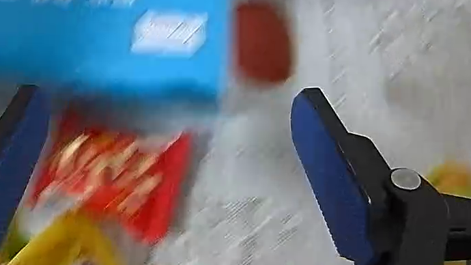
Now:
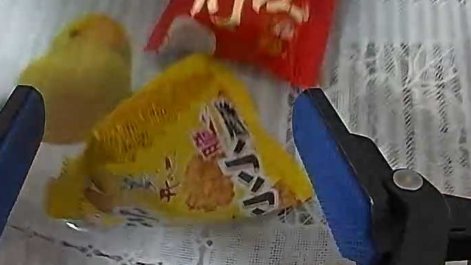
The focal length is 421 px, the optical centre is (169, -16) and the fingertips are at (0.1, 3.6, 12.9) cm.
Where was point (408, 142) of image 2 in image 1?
out of view
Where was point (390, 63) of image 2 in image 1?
[235, 216]
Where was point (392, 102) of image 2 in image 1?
[233, 250]
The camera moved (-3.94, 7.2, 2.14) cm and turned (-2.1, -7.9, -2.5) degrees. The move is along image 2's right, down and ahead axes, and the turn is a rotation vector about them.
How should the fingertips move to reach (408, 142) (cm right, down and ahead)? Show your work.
Same point in image 1: out of view, so can't triangulate
Estimated depth: about 13.3 cm
Right of the camera: about 9.1 cm
Down from the camera: about 6.0 cm
Offset = (right, down, depth) - fingertips = (9.1, 6.0, 13.3) - (0.1, 3.6, 12.9) = (9.0, 2.4, 0.4) cm
Between the fingers? no
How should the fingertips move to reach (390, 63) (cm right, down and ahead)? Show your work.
Same point in image 1: (235, 216)
Lens distortion: too large to triangulate
Estimated depth: about 15.3 cm
Right of the camera: about 9.1 cm
Down from the camera: about 3.3 cm
Offset = (right, down, depth) - fingertips = (9.1, 3.3, 15.3) - (0.1, 3.6, 12.9) = (9.0, -0.3, 2.4) cm
Between the fingers? no
